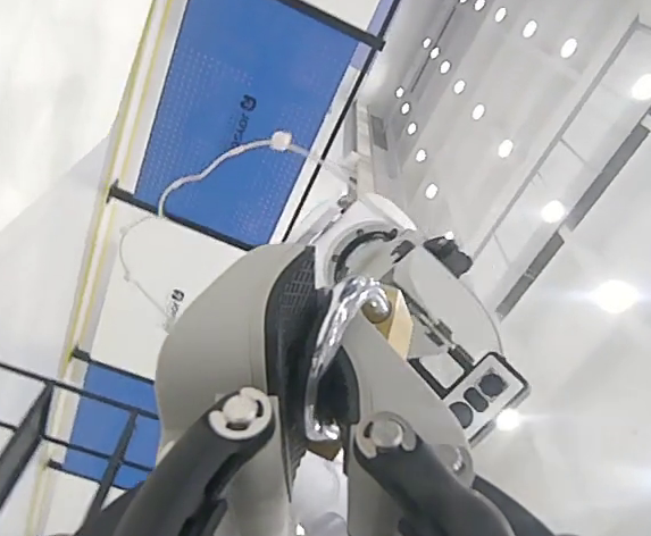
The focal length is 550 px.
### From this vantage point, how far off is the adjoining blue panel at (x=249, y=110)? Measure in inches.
124.9 in

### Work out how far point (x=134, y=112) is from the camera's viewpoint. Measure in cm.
328.8 cm

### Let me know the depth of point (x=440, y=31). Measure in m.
11.666 m

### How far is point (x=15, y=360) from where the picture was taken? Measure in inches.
117.9 in

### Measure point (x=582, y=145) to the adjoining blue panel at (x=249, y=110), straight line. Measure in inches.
260.2 in

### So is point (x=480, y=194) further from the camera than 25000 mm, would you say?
no

